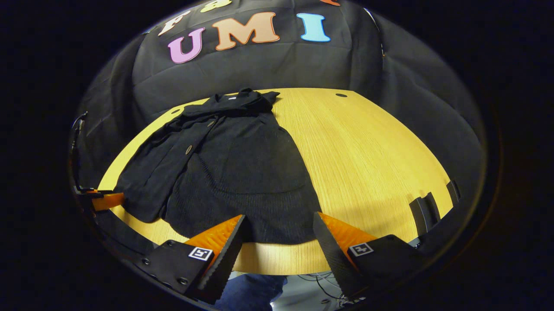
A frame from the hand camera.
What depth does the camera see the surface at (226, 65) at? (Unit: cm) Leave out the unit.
54.1
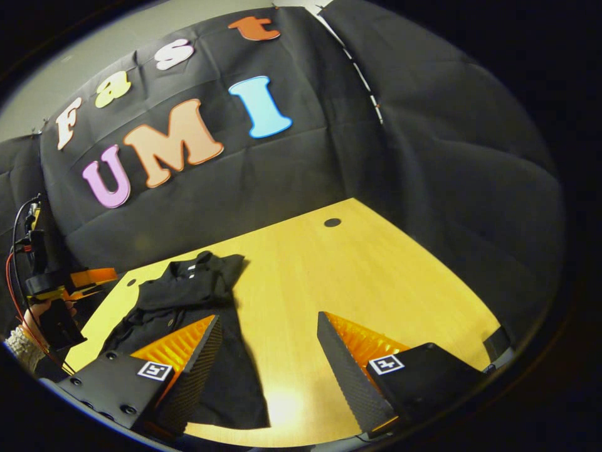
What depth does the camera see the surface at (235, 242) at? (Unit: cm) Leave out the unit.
73.1
